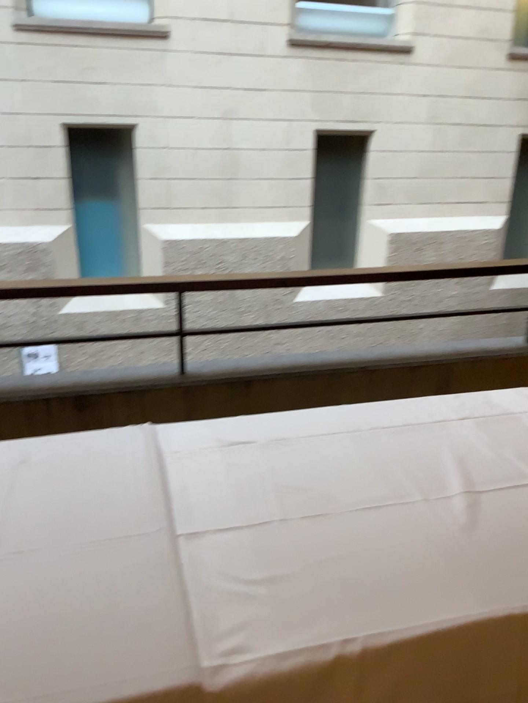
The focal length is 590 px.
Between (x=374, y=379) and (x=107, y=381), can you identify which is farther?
(x=374, y=379)

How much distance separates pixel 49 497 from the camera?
130cm

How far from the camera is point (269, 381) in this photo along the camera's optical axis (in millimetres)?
2721

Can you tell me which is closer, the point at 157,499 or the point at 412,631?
the point at 412,631

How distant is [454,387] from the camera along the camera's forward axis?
9.02 ft

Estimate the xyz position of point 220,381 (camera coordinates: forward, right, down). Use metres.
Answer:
(2.62, -0.19, 0.17)

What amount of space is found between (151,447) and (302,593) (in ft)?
1.97

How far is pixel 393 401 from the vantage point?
5.89ft

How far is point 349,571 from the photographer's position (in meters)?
1.11

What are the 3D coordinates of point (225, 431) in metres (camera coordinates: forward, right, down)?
(1.60, -0.10, 0.24)

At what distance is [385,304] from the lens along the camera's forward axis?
110 inches

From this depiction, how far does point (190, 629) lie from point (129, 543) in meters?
0.25

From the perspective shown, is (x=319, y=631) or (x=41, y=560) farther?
(x=41, y=560)

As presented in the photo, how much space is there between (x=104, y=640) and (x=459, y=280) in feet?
7.77

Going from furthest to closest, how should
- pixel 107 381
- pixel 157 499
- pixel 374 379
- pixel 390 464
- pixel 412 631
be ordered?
pixel 374 379
pixel 107 381
pixel 390 464
pixel 157 499
pixel 412 631

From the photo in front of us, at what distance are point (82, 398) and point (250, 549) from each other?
4.90 ft

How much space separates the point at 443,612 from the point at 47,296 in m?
1.93

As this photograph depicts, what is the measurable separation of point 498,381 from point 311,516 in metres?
1.80

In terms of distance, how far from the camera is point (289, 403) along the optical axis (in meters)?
2.65

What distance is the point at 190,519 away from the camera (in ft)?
4.09

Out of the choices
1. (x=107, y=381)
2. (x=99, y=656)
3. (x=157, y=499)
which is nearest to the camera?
(x=99, y=656)

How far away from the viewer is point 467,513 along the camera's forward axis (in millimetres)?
1278

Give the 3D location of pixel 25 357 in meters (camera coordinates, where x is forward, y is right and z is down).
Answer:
(2.41, -0.98, 0.05)
